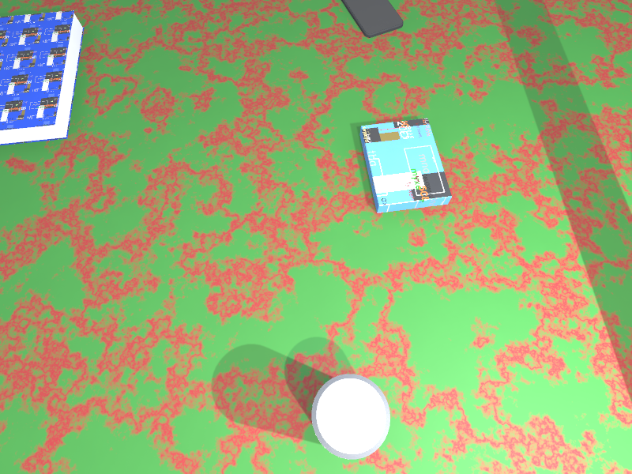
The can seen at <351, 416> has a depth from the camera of 34 cm.
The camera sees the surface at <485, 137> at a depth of 60 cm.
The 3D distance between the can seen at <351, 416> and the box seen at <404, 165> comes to 34 cm.
